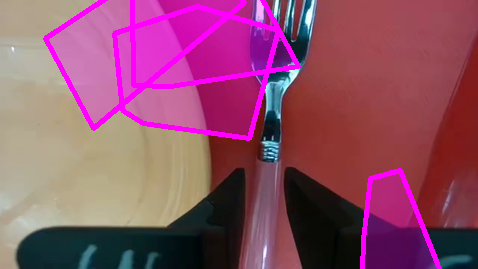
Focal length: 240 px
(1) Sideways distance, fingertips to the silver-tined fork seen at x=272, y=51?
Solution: The left-right offset of the silver-tined fork seen at x=272, y=51 with respect to the end effector is 3 mm to the right.
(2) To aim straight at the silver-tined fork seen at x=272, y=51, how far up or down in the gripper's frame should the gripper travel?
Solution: The up/down move of the end effector in its own frame that lines it up with the silver-tined fork seen at x=272, y=51 is 53 mm up.
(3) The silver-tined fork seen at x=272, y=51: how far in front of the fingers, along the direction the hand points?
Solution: Along the tool axis, the silver-tined fork seen at x=272, y=51 sits beyond the tool tip by 8 mm.
